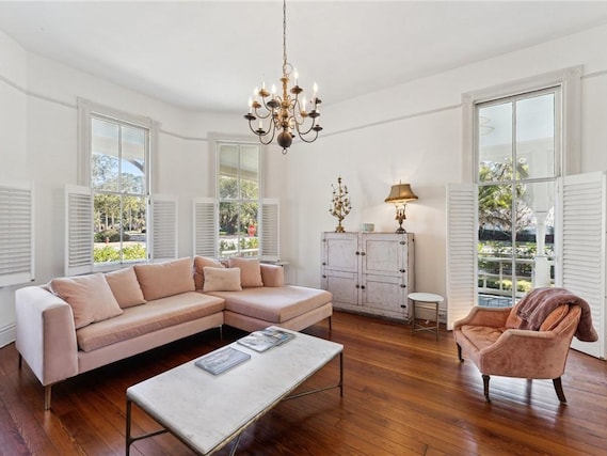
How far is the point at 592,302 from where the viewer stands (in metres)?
3.00

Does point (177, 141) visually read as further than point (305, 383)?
Yes

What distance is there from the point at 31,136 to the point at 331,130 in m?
3.98

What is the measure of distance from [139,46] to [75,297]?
271 centimetres

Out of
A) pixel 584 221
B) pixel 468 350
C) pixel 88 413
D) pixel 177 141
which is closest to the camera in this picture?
pixel 88 413

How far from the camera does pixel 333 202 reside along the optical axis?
4997 mm

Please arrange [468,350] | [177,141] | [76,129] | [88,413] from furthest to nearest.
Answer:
[177,141], [76,129], [468,350], [88,413]

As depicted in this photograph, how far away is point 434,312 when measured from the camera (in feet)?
13.4

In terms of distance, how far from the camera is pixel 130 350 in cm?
262

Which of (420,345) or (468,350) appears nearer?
(468,350)

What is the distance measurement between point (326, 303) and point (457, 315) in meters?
1.60

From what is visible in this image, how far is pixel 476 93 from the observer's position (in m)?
3.80

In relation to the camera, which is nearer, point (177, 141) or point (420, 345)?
point (420, 345)

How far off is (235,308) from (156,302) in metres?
0.85

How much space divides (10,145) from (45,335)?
2337 millimetres

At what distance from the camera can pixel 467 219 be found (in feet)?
12.5

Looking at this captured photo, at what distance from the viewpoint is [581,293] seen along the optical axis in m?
3.09

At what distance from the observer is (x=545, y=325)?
2.30 metres

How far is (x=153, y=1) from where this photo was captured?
104 inches

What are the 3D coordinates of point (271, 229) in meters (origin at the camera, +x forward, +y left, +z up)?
(5.35, 0.57, -0.02)

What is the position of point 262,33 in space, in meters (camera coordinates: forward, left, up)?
(3.10, 0.42, 2.00)

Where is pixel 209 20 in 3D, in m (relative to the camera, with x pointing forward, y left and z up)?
(2.91, 0.91, 2.01)

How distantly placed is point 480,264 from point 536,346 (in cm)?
188
